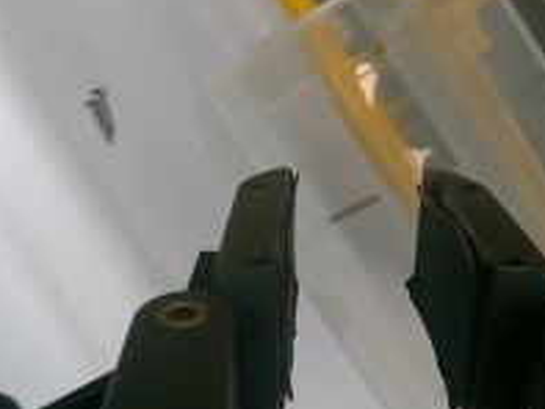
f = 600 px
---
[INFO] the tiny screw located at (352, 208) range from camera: 33.5 cm
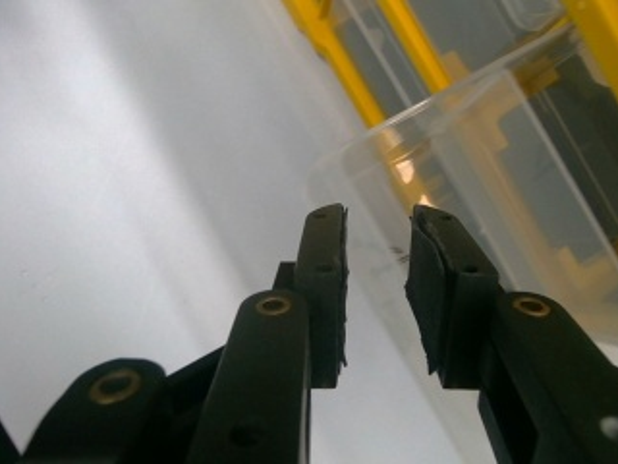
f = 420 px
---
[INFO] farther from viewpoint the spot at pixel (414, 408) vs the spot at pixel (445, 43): the spot at pixel (414, 408)
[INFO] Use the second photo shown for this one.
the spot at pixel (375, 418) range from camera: 31.4 cm
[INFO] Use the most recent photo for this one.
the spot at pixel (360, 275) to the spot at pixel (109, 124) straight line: 21.4 cm
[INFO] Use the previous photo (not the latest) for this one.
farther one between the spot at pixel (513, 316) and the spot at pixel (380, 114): the spot at pixel (380, 114)
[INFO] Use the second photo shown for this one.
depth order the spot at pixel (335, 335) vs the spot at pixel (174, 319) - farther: the spot at pixel (174, 319)
